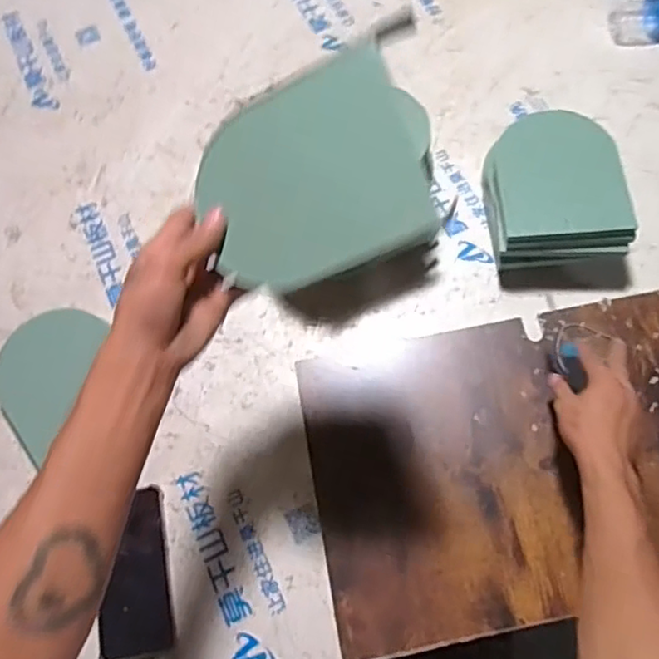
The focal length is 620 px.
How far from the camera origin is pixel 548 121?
0.719 meters

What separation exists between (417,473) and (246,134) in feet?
1.330

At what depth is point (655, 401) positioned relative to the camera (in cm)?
68.6

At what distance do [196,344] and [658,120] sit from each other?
2.383ft

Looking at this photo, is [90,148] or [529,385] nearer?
[529,385]

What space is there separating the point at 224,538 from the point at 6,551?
31.6cm

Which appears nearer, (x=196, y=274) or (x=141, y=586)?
(x=196, y=274)

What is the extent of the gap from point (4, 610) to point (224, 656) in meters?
0.318

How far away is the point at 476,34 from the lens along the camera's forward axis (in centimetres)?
90.5

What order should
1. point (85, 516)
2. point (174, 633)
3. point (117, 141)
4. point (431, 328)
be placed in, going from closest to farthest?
point (85, 516)
point (174, 633)
point (431, 328)
point (117, 141)

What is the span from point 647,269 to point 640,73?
12.43 inches

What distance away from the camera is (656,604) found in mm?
435

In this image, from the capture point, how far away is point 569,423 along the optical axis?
0.581 meters

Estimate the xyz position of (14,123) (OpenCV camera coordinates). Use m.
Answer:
(-0.453, -0.297, 0.905)

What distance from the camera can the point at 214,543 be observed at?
67.9 centimetres

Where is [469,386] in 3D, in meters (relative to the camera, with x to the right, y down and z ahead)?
(0.162, 0.066, 0.707)

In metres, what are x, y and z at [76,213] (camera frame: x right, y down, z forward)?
(-0.341, -0.157, 0.847)

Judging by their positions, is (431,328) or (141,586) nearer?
(141,586)

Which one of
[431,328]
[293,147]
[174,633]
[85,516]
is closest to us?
[85,516]

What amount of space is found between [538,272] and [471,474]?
0.879 ft

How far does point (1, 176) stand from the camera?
34.34 inches

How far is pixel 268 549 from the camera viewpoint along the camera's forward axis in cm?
67.0

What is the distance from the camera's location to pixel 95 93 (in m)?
0.916
